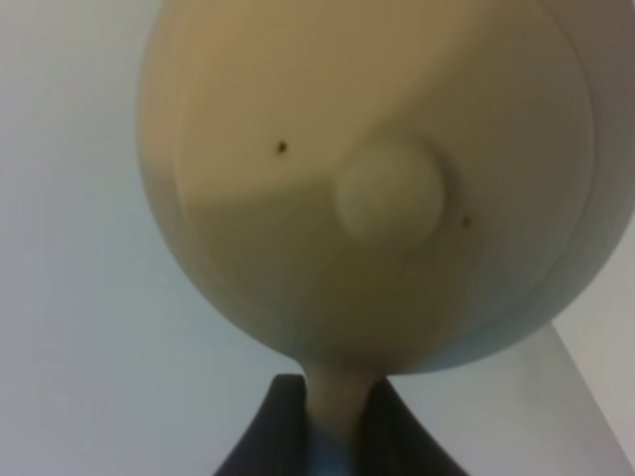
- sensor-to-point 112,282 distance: 24.9 centimetres.
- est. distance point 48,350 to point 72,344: 1.0 centimetres.
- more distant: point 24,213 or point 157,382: Point 157,382.
